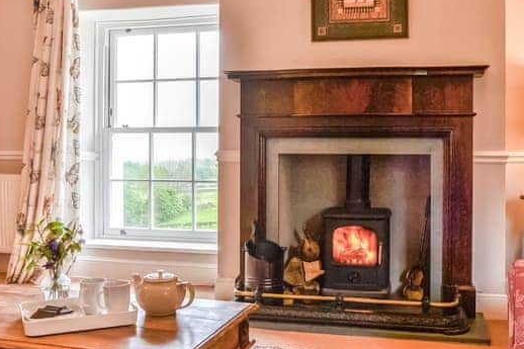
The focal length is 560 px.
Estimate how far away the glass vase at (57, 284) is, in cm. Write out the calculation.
Opposite edges: (39, 284), (71, 284)
True span ~ 10.6 cm
Span in the image = 71 - 39 = 32 px
Distance from the camera = focal length * true span / span in the image = 560 * 10.6 / 32 = 185.5 cm
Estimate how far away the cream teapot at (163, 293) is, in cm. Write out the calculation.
Opposite edges: (134, 293), (195, 293)
True span ~ 19.1 cm
Span in the image = 195 - 134 = 61 px
Distance from the camera = focal length * true span / span in the image = 560 * 19.1 / 61 = 175.3 cm
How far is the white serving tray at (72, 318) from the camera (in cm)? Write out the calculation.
Opposite edges: (21, 319), (138, 314)
True span ~ 34.4 cm
Span in the image = sqrt((138 - 21)**2 + (319 - 314)**2) = 117 px
Distance from the camera = focal length * true span / span in the image = 560 * 34.4 / 117 = 164.6 cm
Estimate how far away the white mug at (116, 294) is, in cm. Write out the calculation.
Opposite edges: (116, 279), (116, 312)
True span ~ 10.1 cm
Span in the image = 312 - 279 = 33 px
Distance from the camera = focal length * true span / span in the image = 560 * 10.1 / 33 = 171.4 cm
